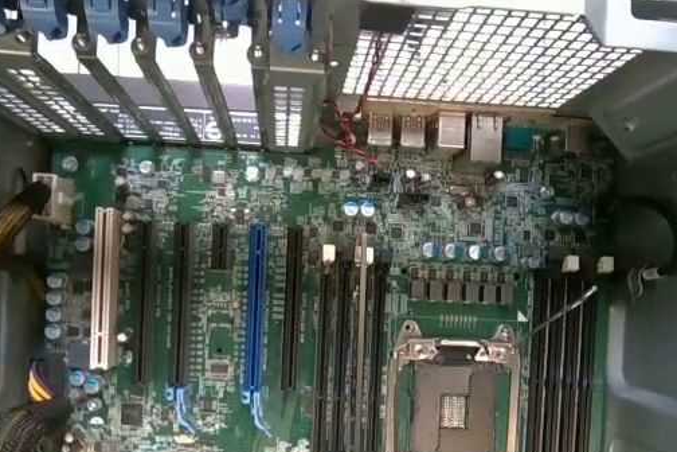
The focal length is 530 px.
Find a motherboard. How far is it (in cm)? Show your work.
Position in the image: (261, 312)
Endpoints: (49, 356), (528, 336)
Size in pixels = √((528 - 49)² + (356 - 336)²) = 479 px
Actual size ≈ 26.9 cm
Distance = focal length × actual size / size in pixels = 530 × 26.9 / 479 = 29.8 cm
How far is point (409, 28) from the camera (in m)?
0.184
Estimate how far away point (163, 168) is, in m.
0.292
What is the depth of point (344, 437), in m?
0.299
